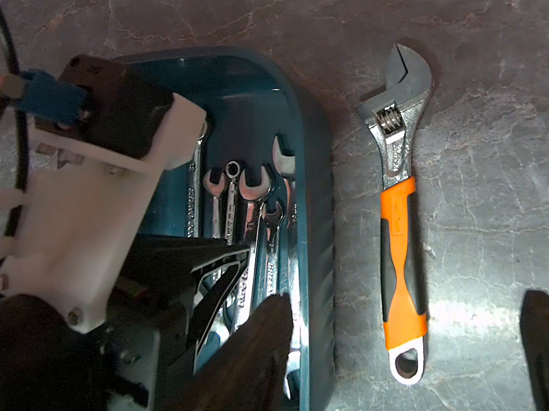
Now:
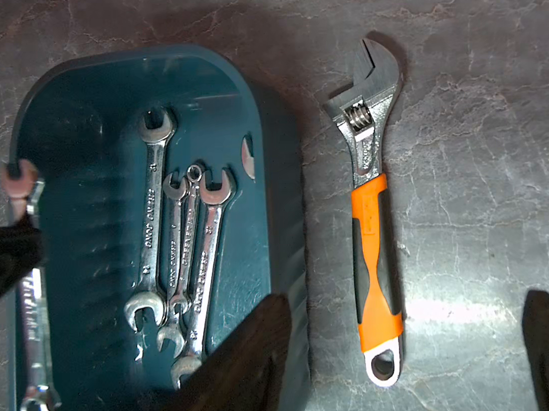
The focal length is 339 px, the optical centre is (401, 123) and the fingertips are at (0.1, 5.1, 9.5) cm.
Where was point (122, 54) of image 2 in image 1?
[163, 51]
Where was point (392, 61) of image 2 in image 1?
[425, 67]
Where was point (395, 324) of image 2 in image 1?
[421, 324]
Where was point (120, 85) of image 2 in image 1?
[158, 81]
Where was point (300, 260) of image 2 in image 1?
[329, 257]
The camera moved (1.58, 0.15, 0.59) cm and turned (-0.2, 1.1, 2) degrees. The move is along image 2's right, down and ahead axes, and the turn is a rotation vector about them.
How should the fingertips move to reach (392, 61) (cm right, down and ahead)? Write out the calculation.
Match in image 1: (425, 67)
Lens distortion: small
With the camera's turn undone = (425, 67) rotated by (0.2, -1.1, -2) degrees = (416, 65)
Parallax in x = 416 - 392 = 24 px
Pixels from centre = 416 - 401 = 15 px
Depth = (focal length · move right - pixels from centre · move ahead) / parallax = (339 · 1.58 - 15 · 0.59) / 24 = (535.62 - 8.85) / 24 = 526.77 / 24 = 21.9 cm
Right of the camera ≈ -0.6 cm
Down from the camera ≈ -3.7 cm
From the fingertips = (right, down, depth) - fingertips = (-0.6, -3.7, 21.9) - (0.1, 5.1, 9.5) = (-0.7, -8.8, 12.4) cm
Between the fingers? no
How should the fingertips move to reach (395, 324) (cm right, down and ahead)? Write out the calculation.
Match in image 1: (421, 324)
Lens distortion: small
With the camera's turn undone = (421, 324) rotated by (0.2, -1.1, -2) degrees = (421, 321)
Parallax in x = 421 - 395 = 26 px
Pixels from centre = 421 - 401 = 20 px
Depth = (focal length · move right - pixels from centre · move ahead) / parallax = (339 · 1.58 - 20 · 0.59) / 26 = (535.62 - 11.8) / 26 = 523.82 / 26 = 20.1 cm
Right of the camera ≈ -0.4 cm
Down from the camera ≈ 11.1 cm
From the fingertips = (right, down, depth) - fingertips = (-0.4, 11.1, 20.1) - (0.1, 5.1, 9.5) = (-0.5, 6.0, 10.6) cm
Between the fingers? no
